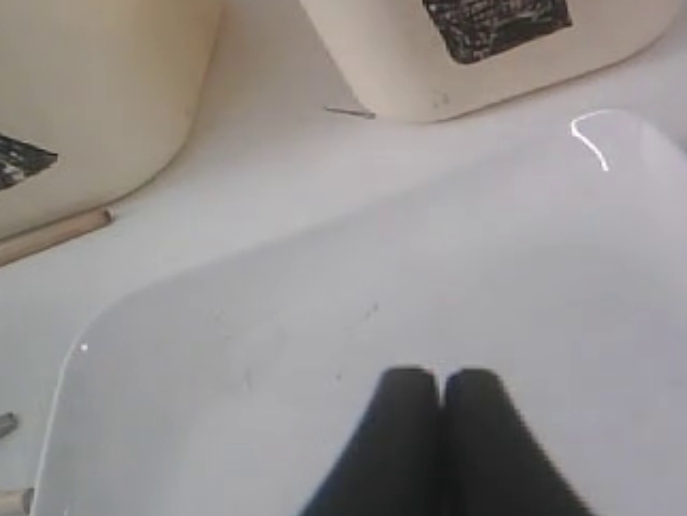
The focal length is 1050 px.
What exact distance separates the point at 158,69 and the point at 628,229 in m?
0.260

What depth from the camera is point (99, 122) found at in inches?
19.69

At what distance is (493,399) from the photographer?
4.15 inches

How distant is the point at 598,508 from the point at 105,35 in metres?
0.310

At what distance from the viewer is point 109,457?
38.4 centimetres

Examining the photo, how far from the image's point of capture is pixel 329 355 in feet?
1.259

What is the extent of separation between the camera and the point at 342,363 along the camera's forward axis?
1.239ft

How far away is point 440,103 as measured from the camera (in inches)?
17.71

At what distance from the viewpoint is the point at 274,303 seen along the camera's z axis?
1.350ft

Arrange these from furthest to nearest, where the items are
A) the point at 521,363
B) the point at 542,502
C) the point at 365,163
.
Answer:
the point at 365,163 > the point at 521,363 > the point at 542,502

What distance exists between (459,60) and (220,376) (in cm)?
15.9

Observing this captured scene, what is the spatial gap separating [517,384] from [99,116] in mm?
257

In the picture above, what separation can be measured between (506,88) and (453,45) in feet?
0.114

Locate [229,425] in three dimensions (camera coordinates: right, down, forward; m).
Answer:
(-0.039, 0.058, 0.380)

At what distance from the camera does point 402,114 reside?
463mm

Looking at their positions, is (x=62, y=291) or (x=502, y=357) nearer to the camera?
(x=502, y=357)

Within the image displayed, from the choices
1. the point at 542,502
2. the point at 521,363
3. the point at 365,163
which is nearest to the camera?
the point at 542,502

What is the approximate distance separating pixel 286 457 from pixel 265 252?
0.092m

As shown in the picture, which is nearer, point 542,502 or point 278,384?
point 542,502

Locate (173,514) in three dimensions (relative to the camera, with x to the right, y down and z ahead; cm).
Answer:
(-5.5, 8.3, 36.0)

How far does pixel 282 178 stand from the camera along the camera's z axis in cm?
48.7

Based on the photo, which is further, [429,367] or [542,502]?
[429,367]

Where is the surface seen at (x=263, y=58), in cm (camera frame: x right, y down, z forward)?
(-4.4, -11.1, 58.0)
